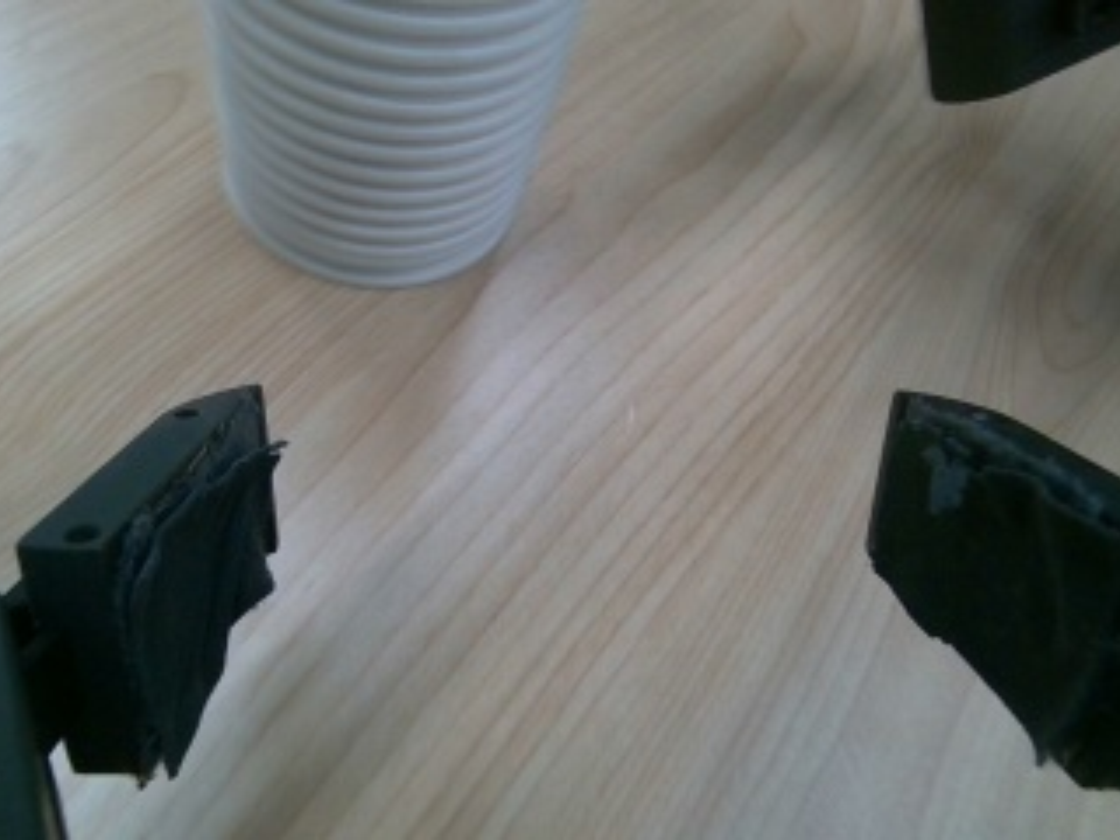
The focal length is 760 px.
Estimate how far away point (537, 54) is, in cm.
13.0
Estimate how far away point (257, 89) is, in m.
0.140
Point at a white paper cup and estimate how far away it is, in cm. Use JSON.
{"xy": [379, 96], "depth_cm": 12.9}
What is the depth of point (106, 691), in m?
0.067
